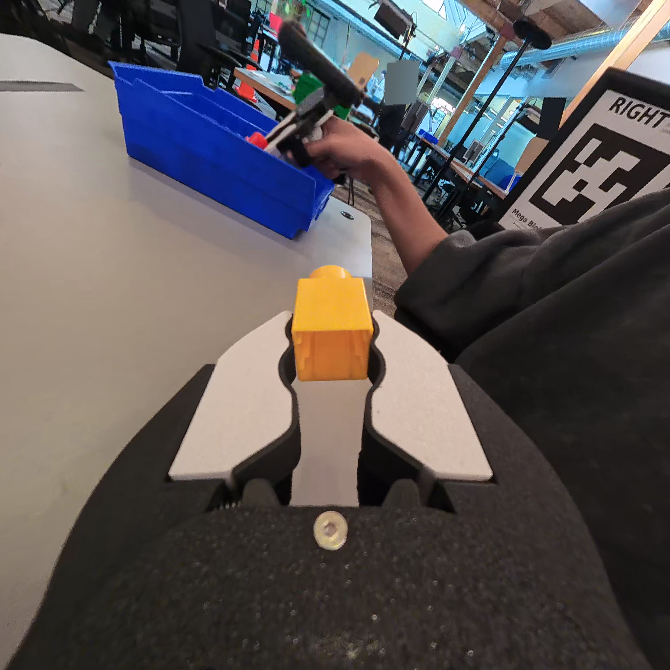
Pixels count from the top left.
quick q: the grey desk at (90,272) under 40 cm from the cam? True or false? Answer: true
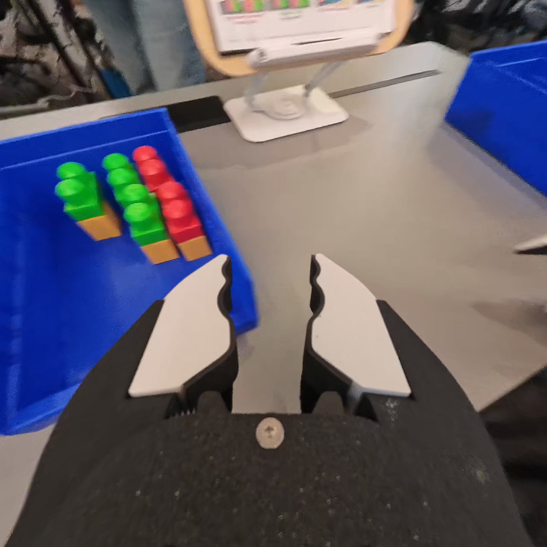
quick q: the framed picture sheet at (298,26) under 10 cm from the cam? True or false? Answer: false
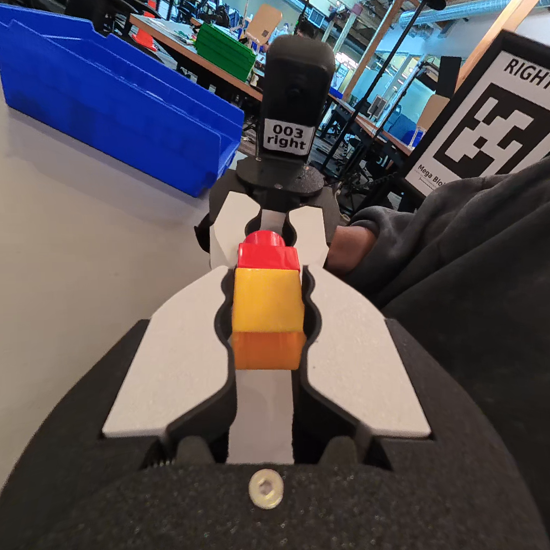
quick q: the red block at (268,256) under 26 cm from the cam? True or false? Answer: true
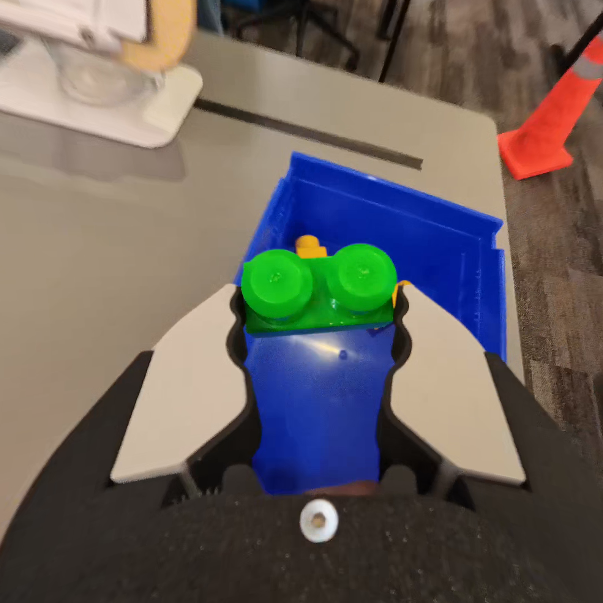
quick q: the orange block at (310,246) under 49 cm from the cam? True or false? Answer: true
